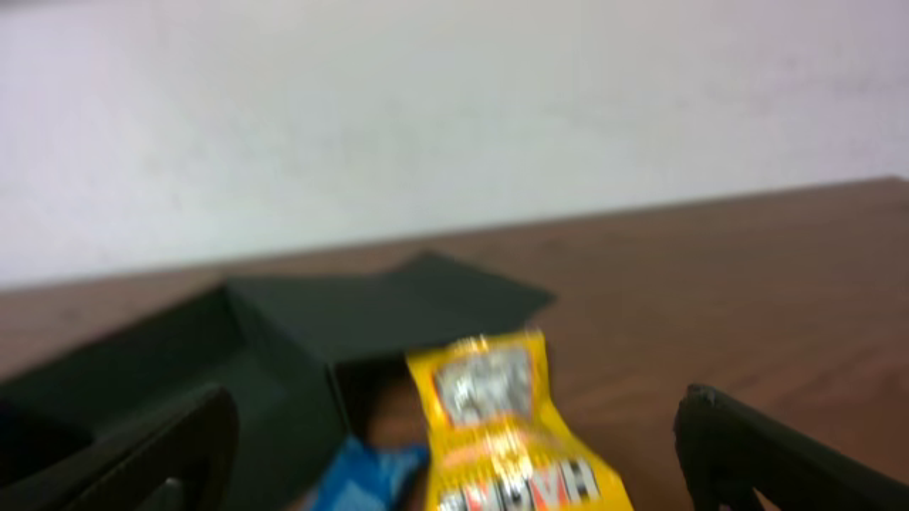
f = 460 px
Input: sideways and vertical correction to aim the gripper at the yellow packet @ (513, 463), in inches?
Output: right 1.4, down 5.6
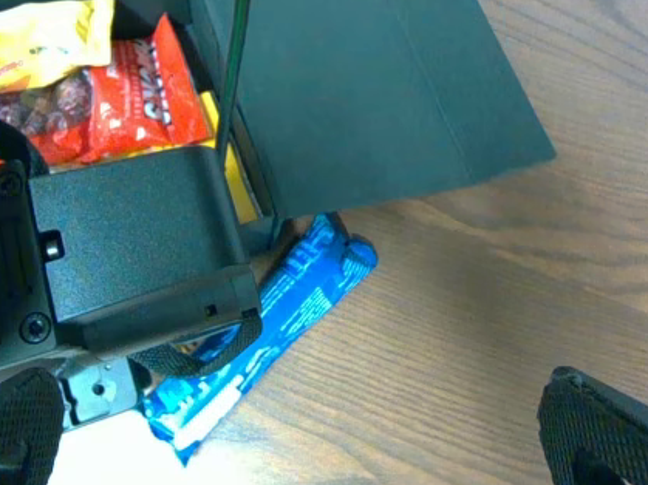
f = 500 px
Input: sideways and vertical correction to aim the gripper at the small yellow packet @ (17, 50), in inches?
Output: left 6.9, up 1.6
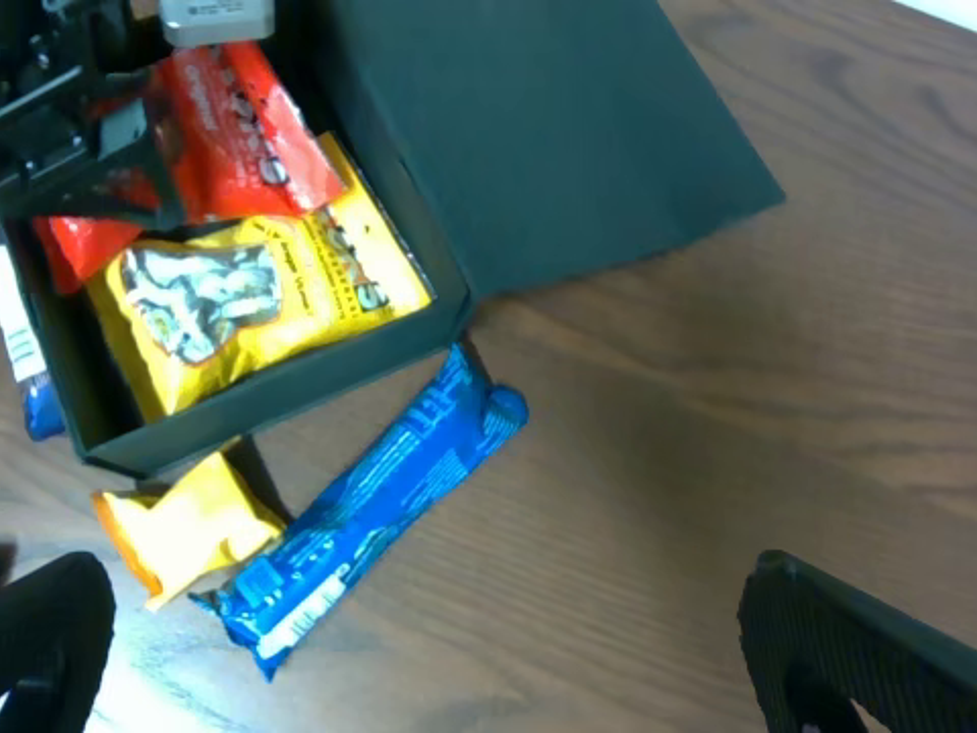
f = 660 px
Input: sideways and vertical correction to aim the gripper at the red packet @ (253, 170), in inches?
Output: left 3.3, up 0.9
